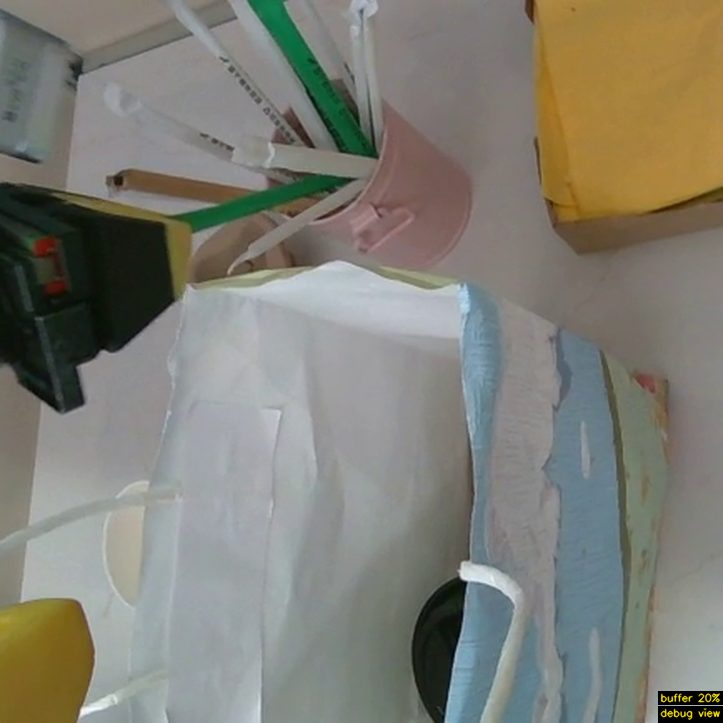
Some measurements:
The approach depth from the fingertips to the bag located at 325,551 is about 17cm.
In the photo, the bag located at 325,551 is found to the left of the gripper.
